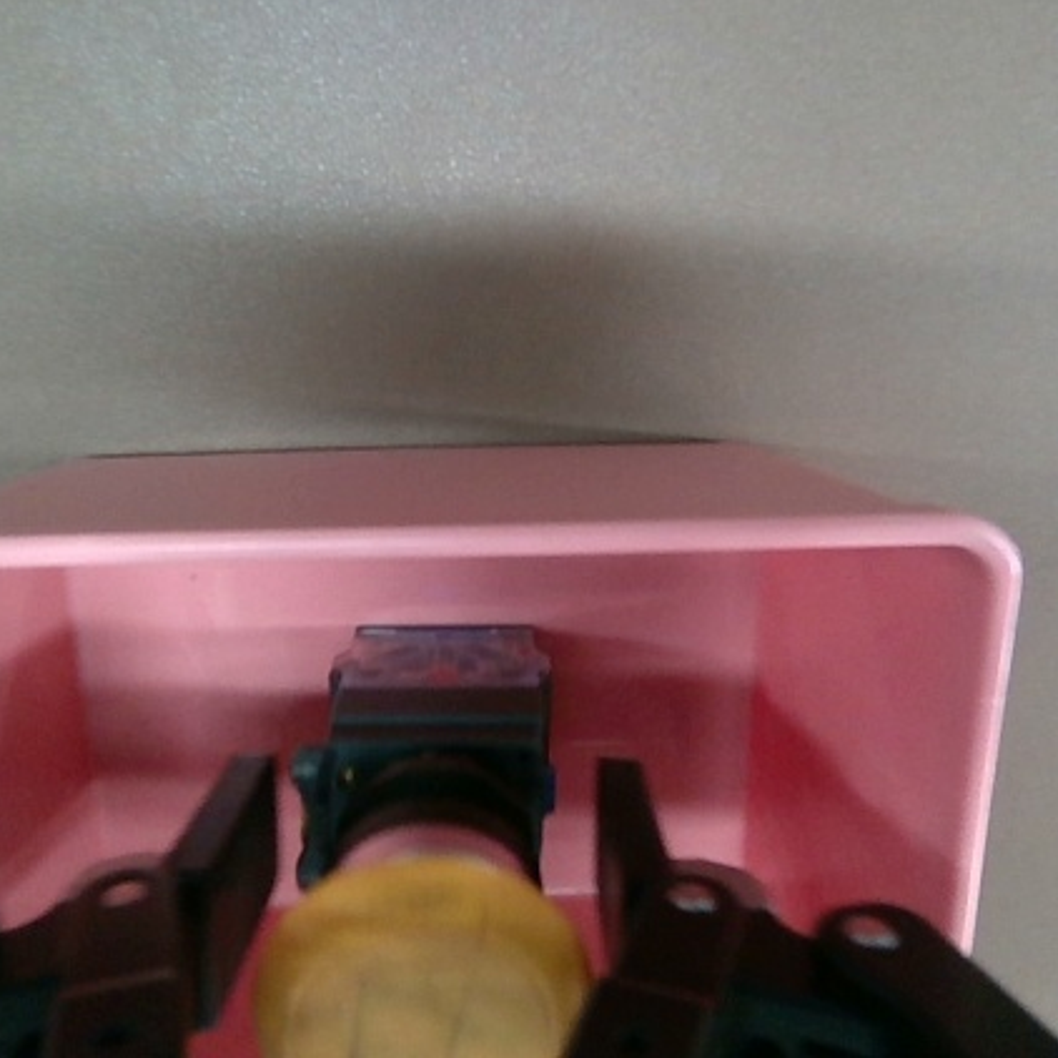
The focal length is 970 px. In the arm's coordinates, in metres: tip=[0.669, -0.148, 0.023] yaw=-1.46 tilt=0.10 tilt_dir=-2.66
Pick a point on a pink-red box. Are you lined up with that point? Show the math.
Pink-red box: at (377, 540)
Spot straight below the gripper: (443, 733)
Gap right in the picture: about -0.005 m
Gap up in the picture: about 0.061 m
Picture right, in the arm's axes = (cos(yaw), sin(yaw)) = (cos(-1.46), sin(-1.46)) = (0.111, -0.994)
Picture up, in the arm's axes = (-sin(yaw), cos(yaw)) = (0.994, 0.111)
Move = gap right * picture right + gap up * picture up = -0.005 * (0.111, -0.994) + 0.061 * (0.994, 0.111) = (0.060, 0.012) m
Goal = tip + move = (0.669, -0.148) + (0.060, 0.012) = (0.729, -0.136) m
Distance to move = sqrt(0.060^2 + 0.012^2) = 0.061 m
Lined up (within 0.02 m)? 0.061 >= 0.02, so no
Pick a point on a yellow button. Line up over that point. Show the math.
Yellow button: at (419, 958)
Spot straight below the gripper: (443, 733)
Gap right in the picture: about -0.001 m
Gap up in the picture: about 0.017 m, ignoring height (the point only appears below the landing spot because of the viewpoint)
Picture right, in the arm's axes = (cos(yaw), sin(yaw)) = (cos(-1.46), sin(-1.46)) = (0.111, -0.994)
Picture up, in the arm's axes = (-sin(yaw), cos(yaw)) = (0.994, 0.111)
Move = gap right * picture right + gap up * picture up = -0.001 * (0.111, -0.994) + 0.017 * (0.994, 0.111) = (0.017, 0.003) m
Goal = tip + move = (0.669, -0.148) + (0.017, 0.003) = (0.686, -0.145) m
Distance to move = sqrt(0.017^2 + 0.003^2) = 0.017 m
Already lined up (within 0.02 m)? 0.017 < 0.02, so yes
